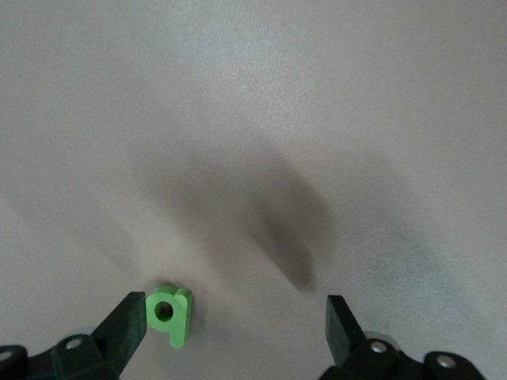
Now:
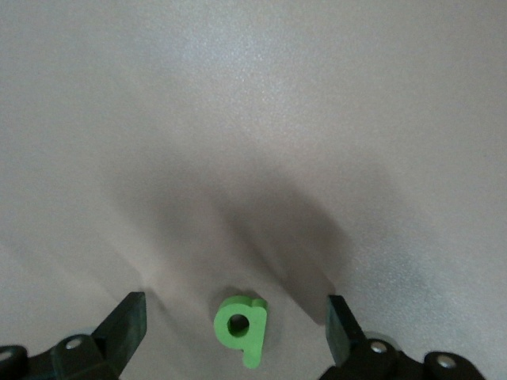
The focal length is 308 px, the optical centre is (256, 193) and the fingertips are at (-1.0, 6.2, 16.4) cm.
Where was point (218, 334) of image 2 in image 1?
[149, 318]
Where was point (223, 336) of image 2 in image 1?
[152, 320]
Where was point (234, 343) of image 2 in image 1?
[161, 326]
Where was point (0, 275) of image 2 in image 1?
out of view
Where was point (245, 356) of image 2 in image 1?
[171, 338]
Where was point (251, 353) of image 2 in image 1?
[176, 335]
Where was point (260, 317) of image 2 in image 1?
[181, 304]
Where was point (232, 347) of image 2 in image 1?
[160, 330]
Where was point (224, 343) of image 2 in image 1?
[153, 326]
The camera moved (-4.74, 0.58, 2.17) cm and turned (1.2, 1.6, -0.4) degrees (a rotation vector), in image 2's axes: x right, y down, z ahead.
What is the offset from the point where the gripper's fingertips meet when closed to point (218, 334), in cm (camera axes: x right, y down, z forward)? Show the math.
Same point in image 1: (149, 318)
Lens distortion: small
Corrected for the turn = (149, 318) rotated by (-1.2, -1.6, 0.4) degrees = (137, 326)
Parallax in x = 137 - 218 = -81 px
Pixels from centre = 137 - 256 = -119 px
Depth = (focal length * move right - pixels from centre * move ahead) / parallax = (308 * (-4.74) - (-119) * 2.17) / (-81) = (-1459.92 - (-258.23)) / (-81) = -1201.69 / (-81) = 14.8 cm
Right of the camera = (x - centre x) * depth / focal length = (218 - 256) * 14.8 / 308 = -1.8 cm
Down from the camera = (y - centre y) * depth / focal length = (334 - 193) * 14.8 / 308 = 6.8 cm
Offset = (right, down, depth) - fingertips = (-1.8, 6.8, 14.8) - (-1.0, 6.2, 16.4) = (-0.8, 0.6, -1.6) cm
Is that point where the fingertips would close? yes
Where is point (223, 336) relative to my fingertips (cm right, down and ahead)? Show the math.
Same point in image 1: (152, 320)
Lens distortion: small
Corrected for the turn = (152, 320) rotated by (-1.2, -1.6, 0.4) degrees = (140, 328)
Parallax in x = 140 - 223 = -83 px
Pixels from centre = 140 - 256 = -116 px
Depth = (focal length * move right - pixels from centre * move ahead) / parallax = (308 * (-4.74) - (-116) * 2.17) / (-83) = (-1459.92 - (-251.72)) / (-83) = -1208.2 / (-83) = 14.6 cm
Right of the camera = (x - centre x) * depth / focal length = (223 - 256) * 14.6 / 308 = -1.6 cm
Down from the camera = (y - centre y) * depth / focal length = (336 - 193) * 14.6 / 308 = 6.8 cm
Offset = (right, down, depth) - fingertips = (-1.6, 6.8, 14.6) - (-1.0, 6.2, 16.4) = (-0.6, 0.6, -1.8) cm
Is that point where the fingertips would close? yes
